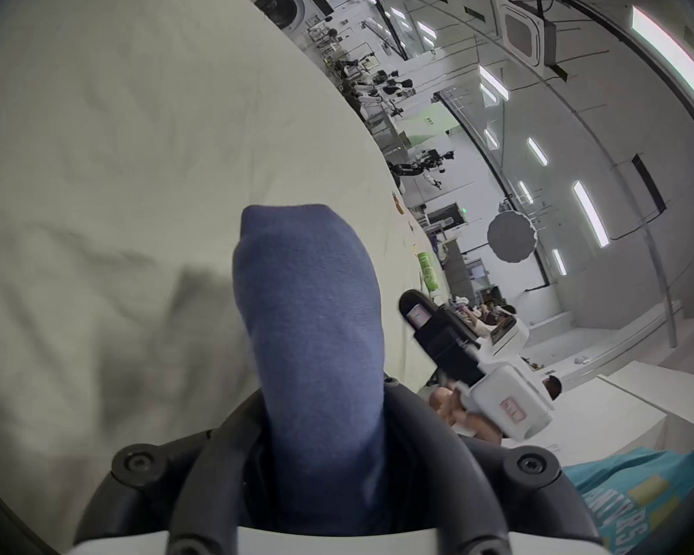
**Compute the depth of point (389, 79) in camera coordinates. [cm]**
I'd say 440.5 cm.

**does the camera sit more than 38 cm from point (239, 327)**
no

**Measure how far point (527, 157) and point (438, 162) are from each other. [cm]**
It comes to 658.6 cm.

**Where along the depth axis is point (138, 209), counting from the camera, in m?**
0.109 m.

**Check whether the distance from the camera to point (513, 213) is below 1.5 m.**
no

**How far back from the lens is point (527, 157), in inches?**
It's about 280.3 in away.

